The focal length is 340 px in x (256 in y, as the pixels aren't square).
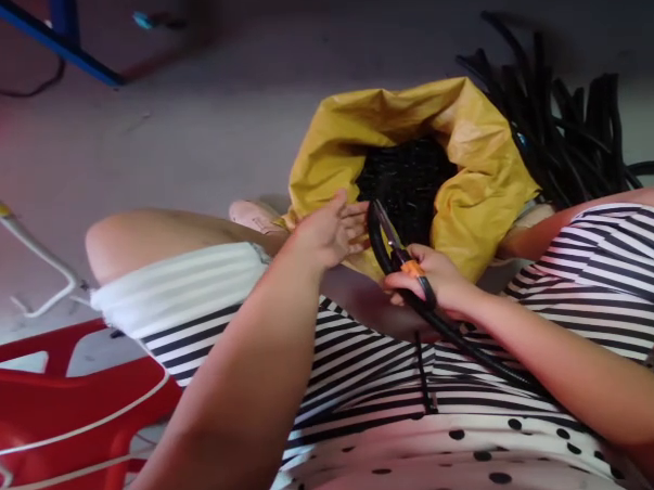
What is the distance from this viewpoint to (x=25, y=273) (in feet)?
3.436

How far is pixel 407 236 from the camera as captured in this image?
2.357 ft

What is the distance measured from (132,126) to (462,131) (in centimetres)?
79.7

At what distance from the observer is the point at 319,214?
416 millimetres

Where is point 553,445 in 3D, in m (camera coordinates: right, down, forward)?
(0.167, 0.202, 0.206)

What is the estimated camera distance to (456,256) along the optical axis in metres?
0.610

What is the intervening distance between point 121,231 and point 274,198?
538 mm

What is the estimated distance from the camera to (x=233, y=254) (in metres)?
0.400

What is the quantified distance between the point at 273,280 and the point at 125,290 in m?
0.126

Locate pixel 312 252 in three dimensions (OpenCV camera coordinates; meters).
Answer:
(-0.012, 0.012, 0.389)

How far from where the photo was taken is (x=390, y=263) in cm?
40.6

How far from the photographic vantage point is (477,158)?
1.987 ft

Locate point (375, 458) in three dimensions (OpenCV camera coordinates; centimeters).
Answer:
(3.3, 21.1, 23.7)

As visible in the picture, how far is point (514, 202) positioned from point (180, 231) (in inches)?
23.93

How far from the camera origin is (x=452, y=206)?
618 mm

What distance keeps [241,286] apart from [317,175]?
1.165 feet

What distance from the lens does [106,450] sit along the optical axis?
45.2cm

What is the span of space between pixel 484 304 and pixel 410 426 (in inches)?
6.20
